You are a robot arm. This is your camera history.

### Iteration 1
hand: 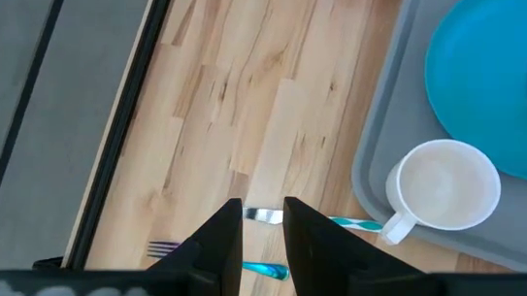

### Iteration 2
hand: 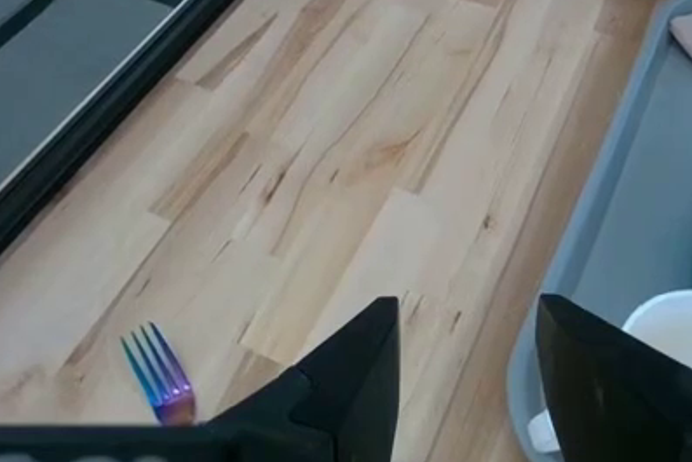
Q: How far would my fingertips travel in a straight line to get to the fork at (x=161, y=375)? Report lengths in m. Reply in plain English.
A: The fork at (x=161, y=375) is located 0.296 metres from the end effector's fingertips.
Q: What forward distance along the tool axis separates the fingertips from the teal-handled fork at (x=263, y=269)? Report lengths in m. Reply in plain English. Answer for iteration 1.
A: Depth-wise, along the approach, the teal-handled fork at (x=263, y=269) lies in front of the fingers by 0.244 metres.
